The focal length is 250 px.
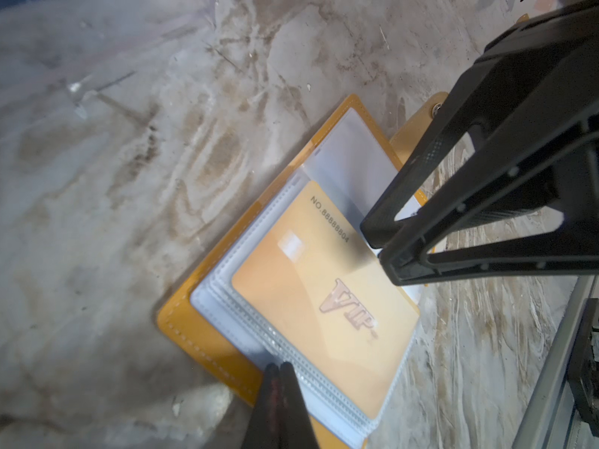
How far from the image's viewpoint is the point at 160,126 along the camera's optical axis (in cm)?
9.4

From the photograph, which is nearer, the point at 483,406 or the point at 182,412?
the point at 182,412

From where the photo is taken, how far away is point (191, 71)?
0.350 ft

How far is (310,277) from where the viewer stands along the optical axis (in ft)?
0.334

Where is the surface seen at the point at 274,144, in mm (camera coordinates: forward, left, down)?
(125, 13, -36)

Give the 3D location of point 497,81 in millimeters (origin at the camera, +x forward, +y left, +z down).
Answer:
(103, -73, -50)

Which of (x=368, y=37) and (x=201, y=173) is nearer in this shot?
(x=201, y=173)

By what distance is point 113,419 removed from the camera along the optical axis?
0.067m

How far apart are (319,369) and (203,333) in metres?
0.046

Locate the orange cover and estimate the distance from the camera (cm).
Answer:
(195,333), 8.2 cm

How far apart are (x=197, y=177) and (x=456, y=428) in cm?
20.3

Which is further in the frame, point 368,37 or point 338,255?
point 368,37

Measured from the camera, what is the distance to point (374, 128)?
168mm

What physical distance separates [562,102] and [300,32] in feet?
0.427

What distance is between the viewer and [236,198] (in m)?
0.106

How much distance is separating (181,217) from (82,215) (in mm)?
30

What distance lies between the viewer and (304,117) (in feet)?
0.463

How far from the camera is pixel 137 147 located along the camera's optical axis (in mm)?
88
